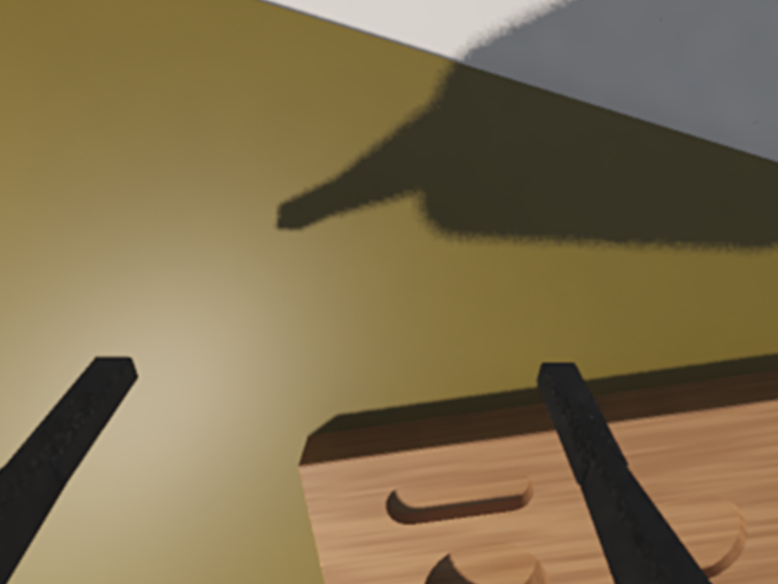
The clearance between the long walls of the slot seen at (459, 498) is 1.7 cm.
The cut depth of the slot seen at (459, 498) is 0.6 cm.
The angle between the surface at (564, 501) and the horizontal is 0°.
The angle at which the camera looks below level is 74°.
